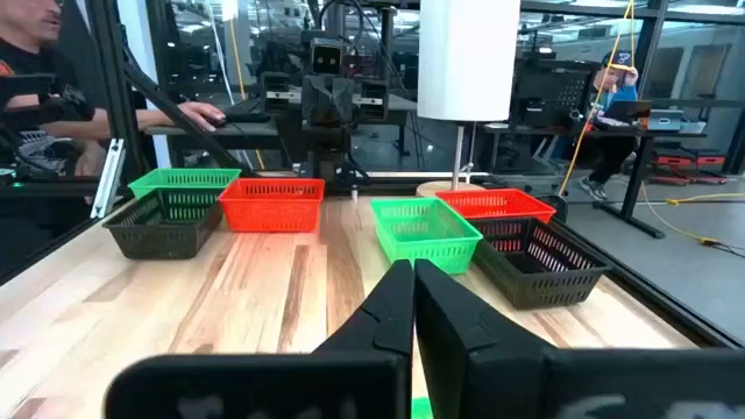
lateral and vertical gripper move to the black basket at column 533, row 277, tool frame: right by 15.3 cm, down by 15.0 cm
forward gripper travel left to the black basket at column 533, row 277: 24.9 cm
